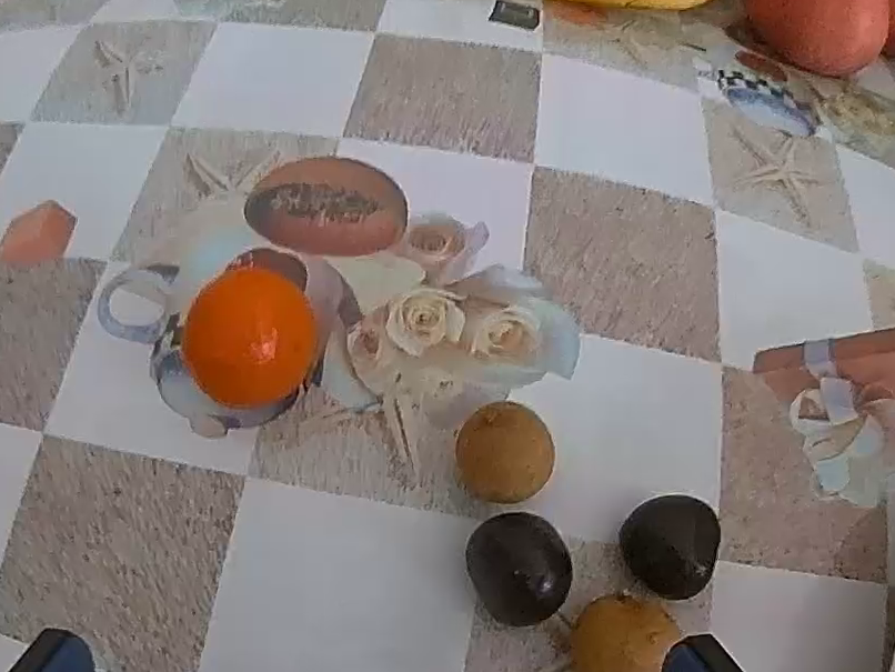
> camera to the brown round fruit at (504, 441) distance pls
In cm, please. Roughly is fine. Reply in plain English.
Somewhere near 16 cm.
> 1 cm of clearance, enough for the brown round fruit at (504, 441)? Return a boolean.
False
> teleop here, will the orange at (251, 321) fit between the pads at 1 cm open? Return a boolean.
False
